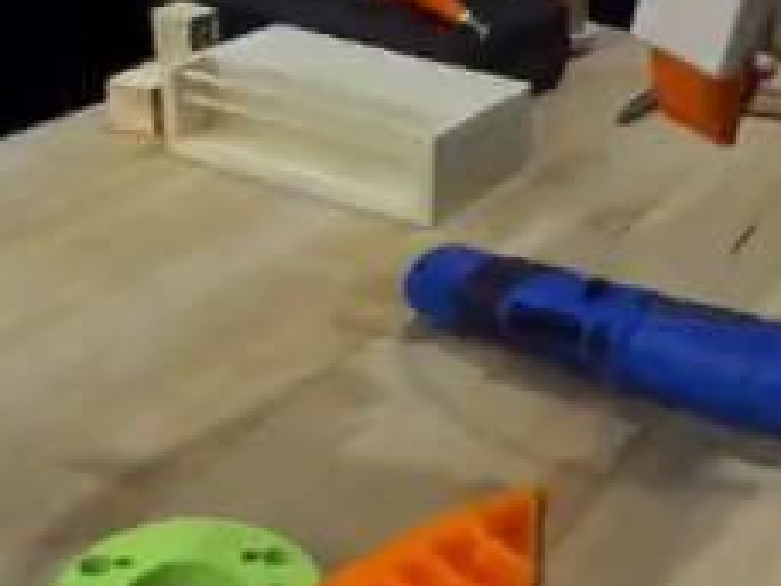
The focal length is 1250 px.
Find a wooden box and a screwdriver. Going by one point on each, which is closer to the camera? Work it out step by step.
Wooden box: pixel (333, 118), depth ≈ 68.9 cm
Screwdriver: pixel (731, 364), depth ≈ 50.4 cm
Comparison: 50.4 < 68.9
Answer: screwdriver
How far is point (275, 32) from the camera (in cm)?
77.8
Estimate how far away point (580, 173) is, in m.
0.76
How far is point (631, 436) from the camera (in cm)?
51.6
